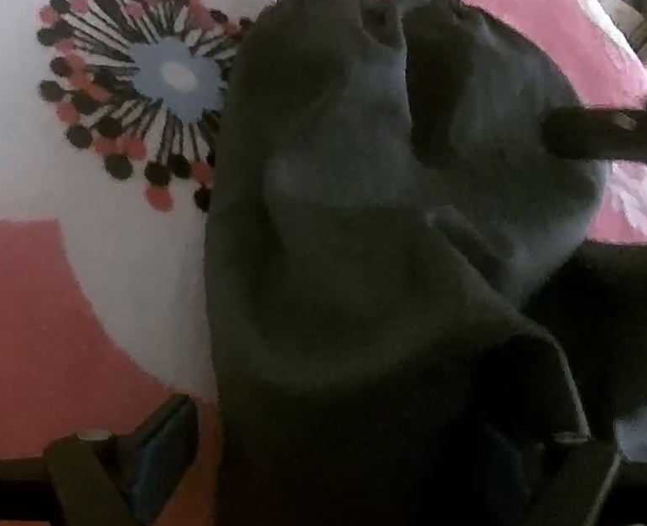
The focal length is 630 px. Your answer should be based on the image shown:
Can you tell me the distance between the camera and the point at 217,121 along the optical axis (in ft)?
0.78

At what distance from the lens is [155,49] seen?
0.24m

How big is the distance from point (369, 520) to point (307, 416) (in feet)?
0.12

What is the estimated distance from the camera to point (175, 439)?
120 millimetres

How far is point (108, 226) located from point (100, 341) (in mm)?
41

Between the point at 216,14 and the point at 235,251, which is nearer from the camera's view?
the point at 235,251

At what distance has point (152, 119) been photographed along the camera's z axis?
22.2cm

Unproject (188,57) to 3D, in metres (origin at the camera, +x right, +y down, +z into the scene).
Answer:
(-0.058, -0.087, 0.249)

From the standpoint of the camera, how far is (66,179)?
18.9 cm

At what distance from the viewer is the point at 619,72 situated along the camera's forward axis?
49.6 centimetres

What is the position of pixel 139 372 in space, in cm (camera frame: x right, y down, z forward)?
(-5.2, 3.1, 16.8)

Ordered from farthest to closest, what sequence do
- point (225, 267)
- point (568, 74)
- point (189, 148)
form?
point (568, 74) > point (189, 148) > point (225, 267)

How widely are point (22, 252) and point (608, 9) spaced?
165.2cm

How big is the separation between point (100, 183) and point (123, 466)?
0.403 ft

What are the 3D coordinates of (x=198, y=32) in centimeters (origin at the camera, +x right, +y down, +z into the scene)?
(-5.6, -10.4, 26.1)

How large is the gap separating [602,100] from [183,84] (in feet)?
1.12

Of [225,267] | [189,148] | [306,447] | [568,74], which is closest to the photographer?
[306,447]

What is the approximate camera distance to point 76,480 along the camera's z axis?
8.1 cm

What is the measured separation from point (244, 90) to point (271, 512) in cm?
14.3

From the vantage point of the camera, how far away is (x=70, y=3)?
0.23 metres

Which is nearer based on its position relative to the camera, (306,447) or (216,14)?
(306,447)

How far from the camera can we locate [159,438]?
0.365ft

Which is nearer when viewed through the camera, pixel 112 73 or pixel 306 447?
pixel 306 447
